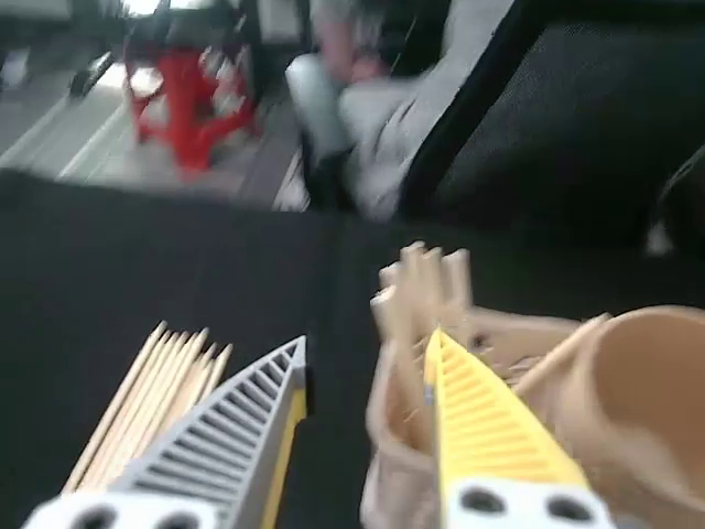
**Question:** Can you tell me which is farther away, the desk seen at (111, 254) or the surface at (121, 117)?
**Answer:** the surface at (121, 117)

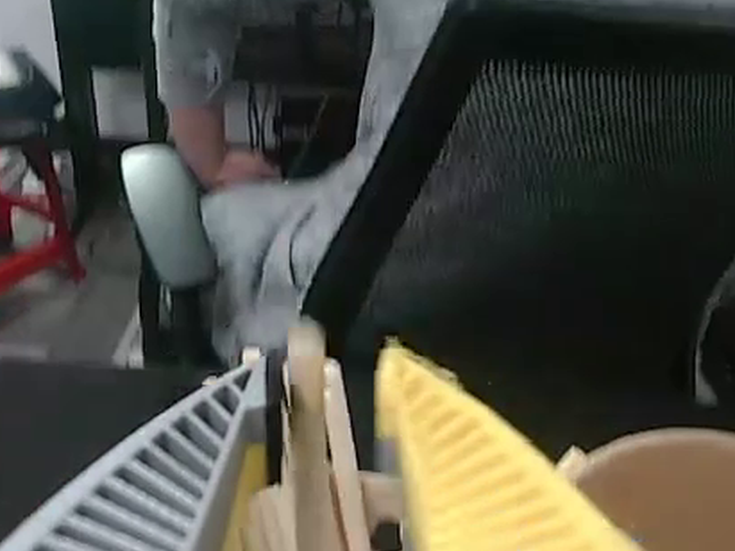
**Question:** Can you tell me which is farther away, the office chair seen at (612, 169) or the surface at (514, 516)?
**Answer:** the office chair seen at (612, 169)

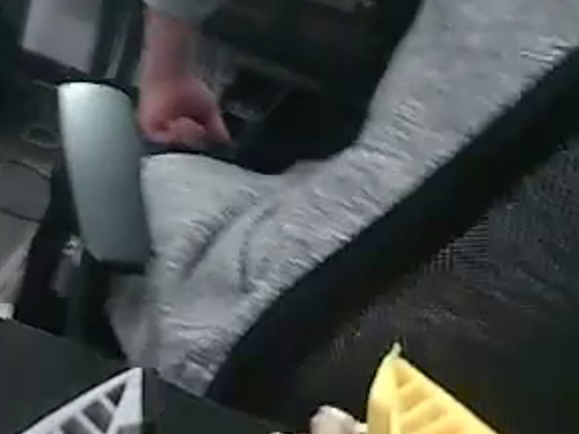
**Question:** Can you tell me which is farther away, the surface at (35, 67) or the surface at (417, 314)?
**Answer:** the surface at (35, 67)

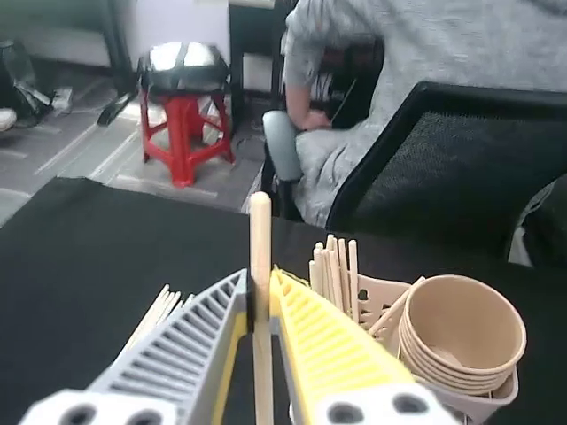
**Question:** Can you tell me which is farther away, the surface at (235, 39) or the single chopstick seen at (260, 238)?
**Answer:** the surface at (235, 39)

